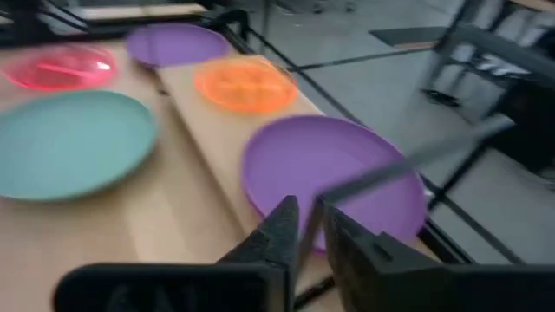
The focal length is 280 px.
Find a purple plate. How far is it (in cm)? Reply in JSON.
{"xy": [174, 43], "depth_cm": 58.0}
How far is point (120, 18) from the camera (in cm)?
60.9
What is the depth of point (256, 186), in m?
0.286
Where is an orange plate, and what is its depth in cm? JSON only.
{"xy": [241, 82], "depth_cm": 44.3}
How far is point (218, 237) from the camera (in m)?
0.307
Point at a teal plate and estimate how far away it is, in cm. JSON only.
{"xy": [78, 135], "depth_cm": 37.0}
